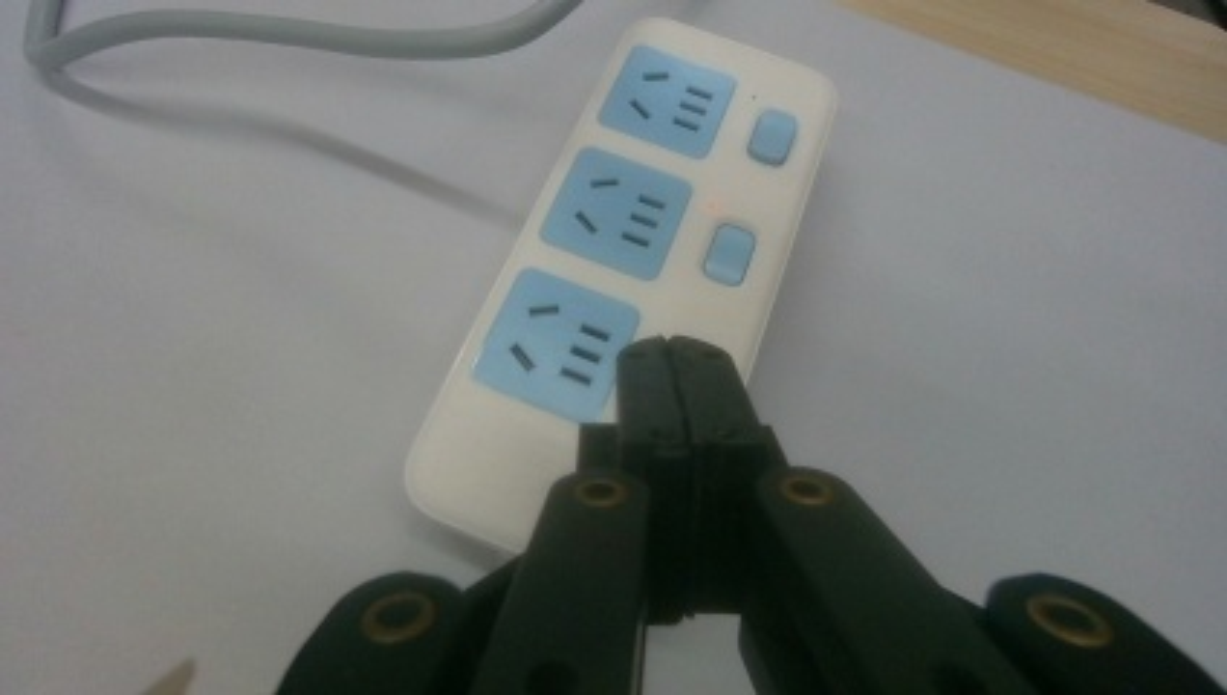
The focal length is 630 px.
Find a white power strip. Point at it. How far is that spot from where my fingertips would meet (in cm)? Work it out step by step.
Where the fingertips would meet: pixel (661, 395), depth ≈ 11.2 cm
White power strip: pixel (649, 253), depth ≈ 16.9 cm
Forward = object depth - fingertip depth = 16.9 - 11.2 = 5.7 cm
Right of the fingertips ≈ 0.1 cm
Down from the fingertips ≈ -3.4 cm
Straight-line distance = √(forward² + right² + down²) = √(5.7² + 0.1² + (-3.4)²) = 6.6 cm
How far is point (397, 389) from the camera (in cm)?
18.3
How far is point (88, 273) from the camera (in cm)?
18.9
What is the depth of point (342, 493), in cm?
17.2
